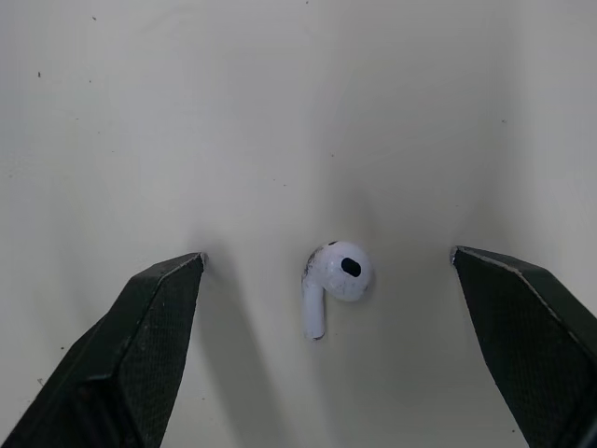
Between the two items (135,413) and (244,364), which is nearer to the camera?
(135,413)

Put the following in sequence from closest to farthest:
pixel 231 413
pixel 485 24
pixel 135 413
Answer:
pixel 135 413 < pixel 485 24 < pixel 231 413

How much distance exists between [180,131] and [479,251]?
8.3cm

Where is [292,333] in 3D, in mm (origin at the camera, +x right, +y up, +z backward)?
(-2, -32, -107)

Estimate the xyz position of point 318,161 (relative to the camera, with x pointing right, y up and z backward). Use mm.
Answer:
(5, 17, -96)

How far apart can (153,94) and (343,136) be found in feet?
0.168

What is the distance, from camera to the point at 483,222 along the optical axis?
10.0 centimetres

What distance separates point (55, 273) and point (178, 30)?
0.077 metres

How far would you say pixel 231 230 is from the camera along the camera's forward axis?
0.102 m

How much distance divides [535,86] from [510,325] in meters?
0.061

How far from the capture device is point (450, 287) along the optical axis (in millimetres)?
102

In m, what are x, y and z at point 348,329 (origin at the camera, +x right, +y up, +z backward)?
(0.014, -0.030, -0.105)

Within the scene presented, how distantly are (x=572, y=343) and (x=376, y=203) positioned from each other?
53 mm

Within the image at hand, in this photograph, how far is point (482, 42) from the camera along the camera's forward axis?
8.9 cm

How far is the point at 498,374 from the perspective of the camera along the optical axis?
0.080 meters

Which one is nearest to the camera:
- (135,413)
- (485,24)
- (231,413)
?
(135,413)

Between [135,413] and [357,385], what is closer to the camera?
[135,413]

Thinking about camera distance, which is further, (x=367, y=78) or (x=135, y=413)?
(x=367, y=78)

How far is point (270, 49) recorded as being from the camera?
0.091 meters

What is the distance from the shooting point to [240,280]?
10.4 centimetres

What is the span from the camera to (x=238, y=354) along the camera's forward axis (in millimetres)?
109

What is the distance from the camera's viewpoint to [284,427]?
0.375 ft

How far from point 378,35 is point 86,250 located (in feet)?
0.325
